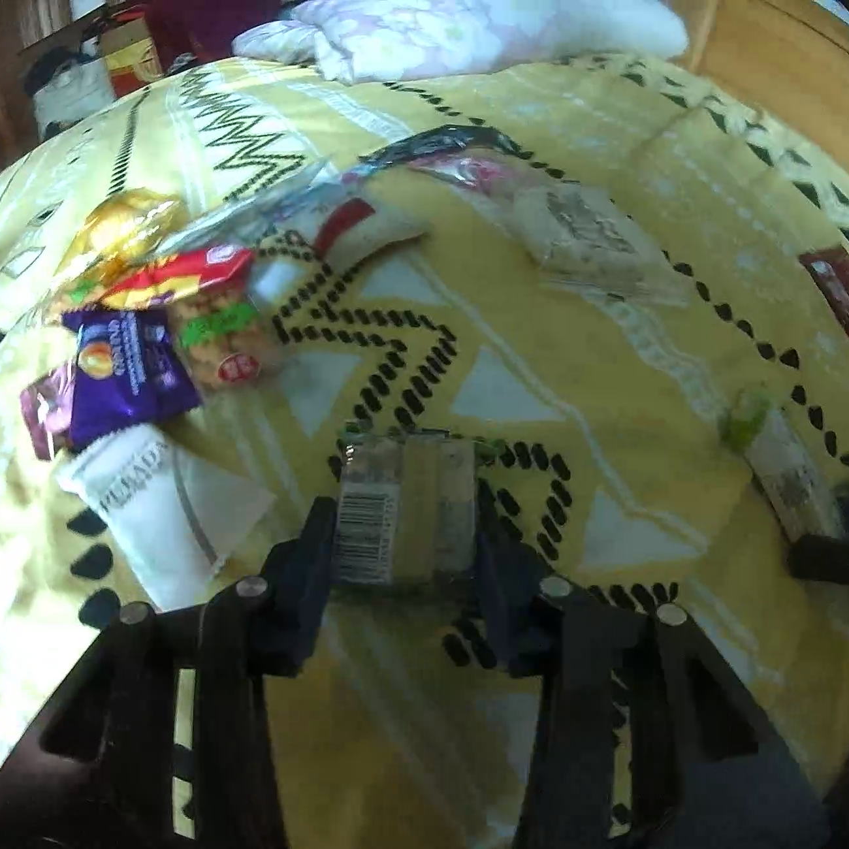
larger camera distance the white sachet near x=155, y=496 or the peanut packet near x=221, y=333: peanut packet
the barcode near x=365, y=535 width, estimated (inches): 0.6
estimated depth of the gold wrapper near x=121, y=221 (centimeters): 14.3
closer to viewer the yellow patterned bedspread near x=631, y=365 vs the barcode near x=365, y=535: barcode
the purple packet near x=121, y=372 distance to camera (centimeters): 12.4
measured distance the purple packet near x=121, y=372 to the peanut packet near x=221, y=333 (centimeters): 4.4
